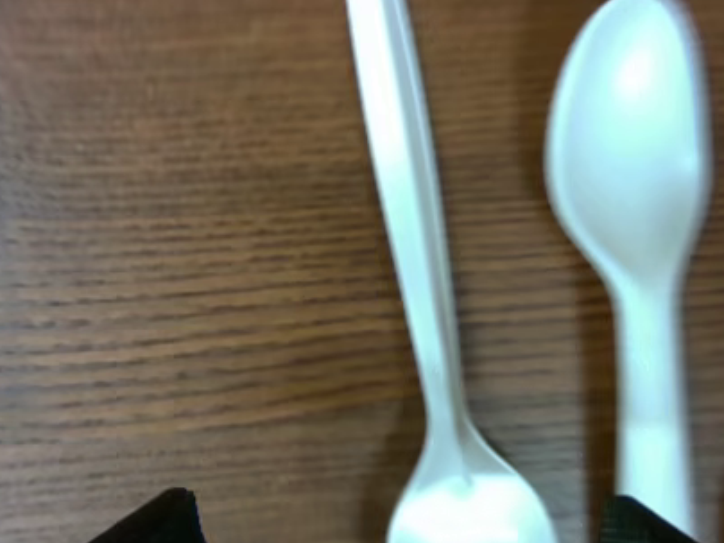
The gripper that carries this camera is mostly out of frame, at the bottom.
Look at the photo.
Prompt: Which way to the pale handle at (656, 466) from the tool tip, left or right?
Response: Right, no doubt.

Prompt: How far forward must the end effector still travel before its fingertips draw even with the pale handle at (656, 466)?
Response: 1.2 inches in the pointing direction.

